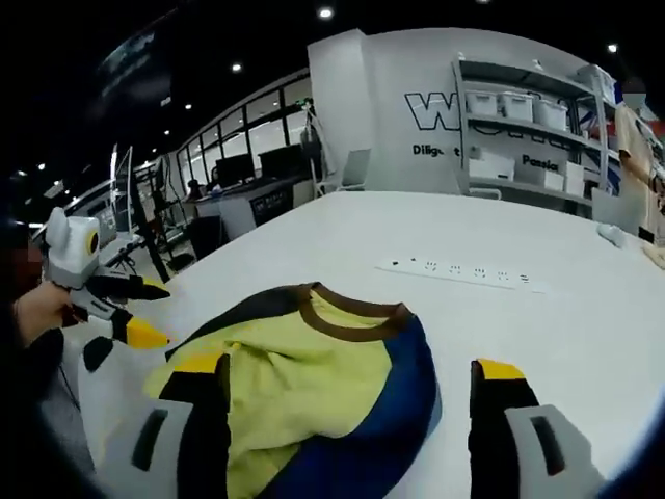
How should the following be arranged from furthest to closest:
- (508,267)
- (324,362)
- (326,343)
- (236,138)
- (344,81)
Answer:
(236,138), (344,81), (508,267), (326,343), (324,362)

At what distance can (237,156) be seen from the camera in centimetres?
230.9

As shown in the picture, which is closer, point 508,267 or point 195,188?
point 508,267

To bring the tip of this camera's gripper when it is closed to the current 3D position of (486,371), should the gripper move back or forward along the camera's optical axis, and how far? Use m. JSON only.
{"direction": "back", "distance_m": 0.058}

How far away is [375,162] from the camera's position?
2.350 meters

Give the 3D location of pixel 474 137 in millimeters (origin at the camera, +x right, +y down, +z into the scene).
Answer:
(1357, -1283, 1730)

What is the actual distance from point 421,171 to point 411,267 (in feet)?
7.299

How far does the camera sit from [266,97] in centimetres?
284.7

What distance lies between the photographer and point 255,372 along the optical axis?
0.606 feet

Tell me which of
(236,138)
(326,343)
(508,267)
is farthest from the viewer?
(236,138)

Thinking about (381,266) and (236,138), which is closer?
(381,266)

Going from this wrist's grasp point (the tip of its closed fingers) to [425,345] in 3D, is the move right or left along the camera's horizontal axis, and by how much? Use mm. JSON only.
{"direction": "right", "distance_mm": 67}

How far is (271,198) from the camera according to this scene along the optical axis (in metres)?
2.024

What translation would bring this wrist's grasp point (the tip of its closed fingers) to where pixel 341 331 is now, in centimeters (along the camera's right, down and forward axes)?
(-1.5, 2.4, 10.9)

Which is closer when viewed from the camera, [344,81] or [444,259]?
[444,259]

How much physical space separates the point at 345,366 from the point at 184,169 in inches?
263.80

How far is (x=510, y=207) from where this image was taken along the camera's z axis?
1.974ft

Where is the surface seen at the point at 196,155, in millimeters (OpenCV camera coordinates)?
(-3710, -2645, 4123)

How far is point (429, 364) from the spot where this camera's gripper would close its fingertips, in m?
0.085

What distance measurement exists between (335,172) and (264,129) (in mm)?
2065

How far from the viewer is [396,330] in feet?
0.724

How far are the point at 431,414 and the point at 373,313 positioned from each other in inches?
5.39

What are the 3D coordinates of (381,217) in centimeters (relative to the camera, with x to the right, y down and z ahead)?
(10.3, -11.7, 58.8)

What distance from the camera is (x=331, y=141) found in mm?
2160

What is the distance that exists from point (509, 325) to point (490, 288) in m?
0.079

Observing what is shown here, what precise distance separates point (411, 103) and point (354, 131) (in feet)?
2.411

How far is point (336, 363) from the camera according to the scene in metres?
0.195
